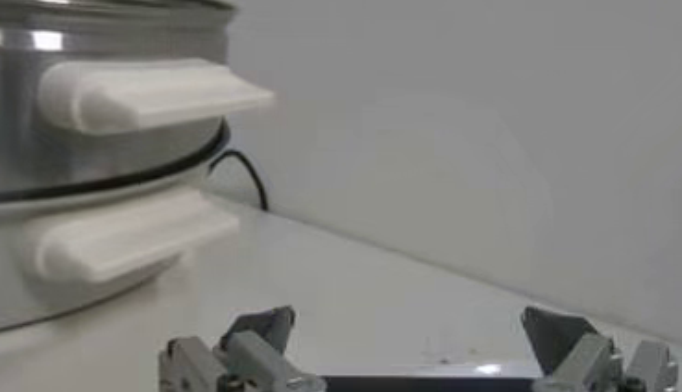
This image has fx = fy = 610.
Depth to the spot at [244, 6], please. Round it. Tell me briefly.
62 centimetres, roughly.
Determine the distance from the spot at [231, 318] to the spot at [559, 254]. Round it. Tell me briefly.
About 28 centimetres, straight-line.
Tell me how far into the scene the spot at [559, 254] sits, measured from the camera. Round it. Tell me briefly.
52 centimetres.
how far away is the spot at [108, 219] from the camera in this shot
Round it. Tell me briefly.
Looks like 25 centimetres.
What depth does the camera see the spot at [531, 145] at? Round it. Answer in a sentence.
It's about 52 centimetres away.
